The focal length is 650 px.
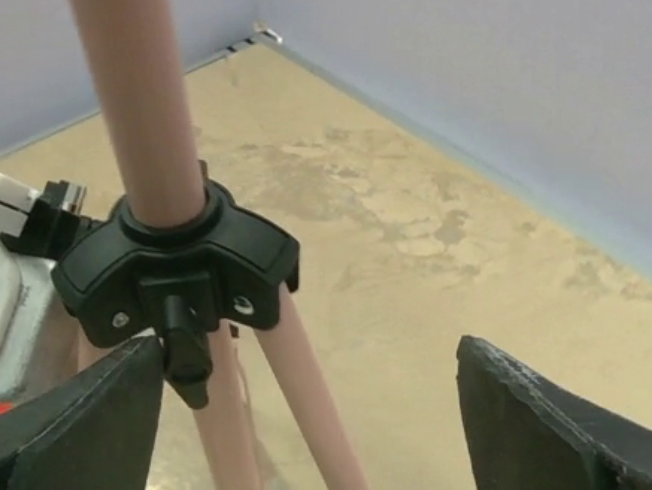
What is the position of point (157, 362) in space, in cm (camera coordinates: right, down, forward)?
(-3.6, 2.5, 13.8)

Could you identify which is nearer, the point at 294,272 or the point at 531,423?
the point at 531,423

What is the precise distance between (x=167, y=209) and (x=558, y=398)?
0.332 ft

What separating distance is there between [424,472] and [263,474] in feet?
0.365

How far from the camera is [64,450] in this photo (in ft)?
0.289

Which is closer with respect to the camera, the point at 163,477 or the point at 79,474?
the point at 79,474

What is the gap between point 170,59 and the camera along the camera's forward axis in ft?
0.455

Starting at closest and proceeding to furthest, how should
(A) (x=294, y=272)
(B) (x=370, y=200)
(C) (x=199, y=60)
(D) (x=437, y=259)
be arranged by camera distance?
(A) (x=294, y=272) < (D) (x=437, y=259) < (B) (x=370, y=200) < (C) (x=199, y=60)

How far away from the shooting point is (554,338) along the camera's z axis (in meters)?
0.519

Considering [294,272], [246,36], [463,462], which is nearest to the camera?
[294,272]

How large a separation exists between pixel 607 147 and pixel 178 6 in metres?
0.542

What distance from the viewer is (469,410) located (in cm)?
14.3

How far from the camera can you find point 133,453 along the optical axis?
12.1 cm

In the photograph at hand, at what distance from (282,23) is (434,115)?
276mm

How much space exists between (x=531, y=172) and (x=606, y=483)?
606 mm

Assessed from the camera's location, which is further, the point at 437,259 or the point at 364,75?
the point at 364,75

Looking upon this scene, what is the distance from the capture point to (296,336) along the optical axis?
18.1 centimetres

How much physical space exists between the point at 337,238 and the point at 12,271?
42.9cm

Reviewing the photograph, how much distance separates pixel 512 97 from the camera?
24.81 inches

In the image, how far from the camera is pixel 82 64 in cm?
77.4

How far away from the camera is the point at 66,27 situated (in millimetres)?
736

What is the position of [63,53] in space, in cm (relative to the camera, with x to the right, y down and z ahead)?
(-30.3, -22.0, 74.9)

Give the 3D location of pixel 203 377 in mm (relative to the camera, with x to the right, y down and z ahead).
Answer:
(-31, 34, 164)
